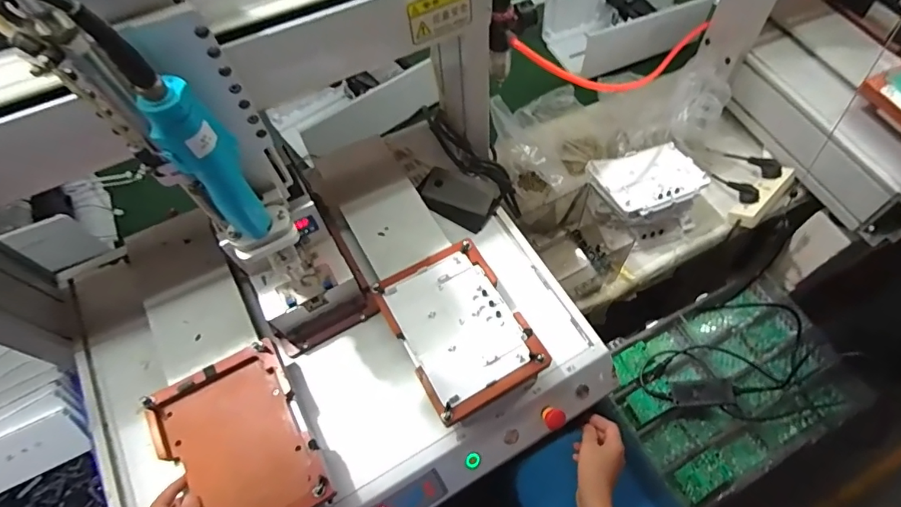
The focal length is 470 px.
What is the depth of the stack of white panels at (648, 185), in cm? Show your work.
Edges: (589, 181), (710, 181)
True size ≈ 23.5 cm
Apparent size = 710 - 589 = 121 px
Depth = focal length · true size / apparent size = 470 · 23.5 / 121 = 91.3 cm
